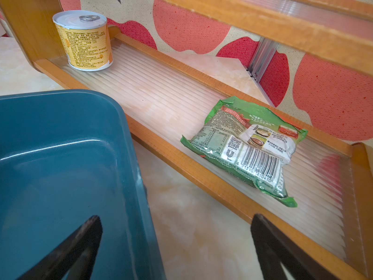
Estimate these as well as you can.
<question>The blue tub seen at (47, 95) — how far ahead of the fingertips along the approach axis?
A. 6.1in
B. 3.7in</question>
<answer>B</answer>
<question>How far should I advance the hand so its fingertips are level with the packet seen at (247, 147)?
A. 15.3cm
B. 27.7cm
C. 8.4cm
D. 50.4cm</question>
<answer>C</answer>
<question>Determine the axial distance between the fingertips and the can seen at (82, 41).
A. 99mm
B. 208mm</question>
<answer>B</answer>
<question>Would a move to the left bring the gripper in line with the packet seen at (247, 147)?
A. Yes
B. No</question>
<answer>B</answer>
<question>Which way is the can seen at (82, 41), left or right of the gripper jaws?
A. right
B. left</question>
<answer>B</answer>
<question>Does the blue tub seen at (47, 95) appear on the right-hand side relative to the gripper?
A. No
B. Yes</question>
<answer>A</answer>
